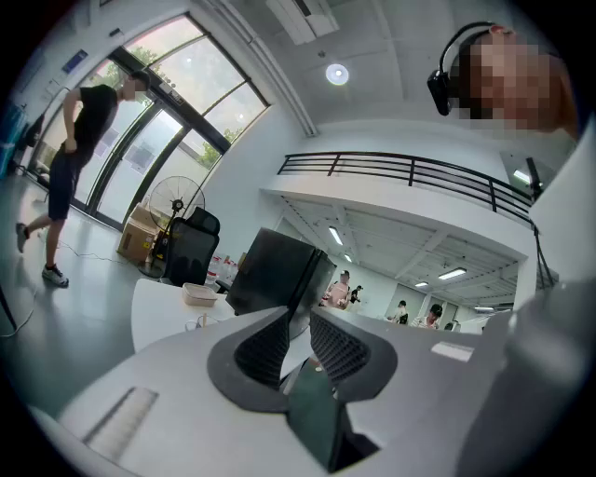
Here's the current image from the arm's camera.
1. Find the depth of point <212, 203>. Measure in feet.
8.6 feet
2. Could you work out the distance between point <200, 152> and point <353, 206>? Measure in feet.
10.5 feet
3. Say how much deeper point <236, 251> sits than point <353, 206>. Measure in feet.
3.6 feet
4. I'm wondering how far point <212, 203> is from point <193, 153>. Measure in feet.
3.7 feet
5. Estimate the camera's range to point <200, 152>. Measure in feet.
7.5 feet
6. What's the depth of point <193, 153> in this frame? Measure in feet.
7.2 feet
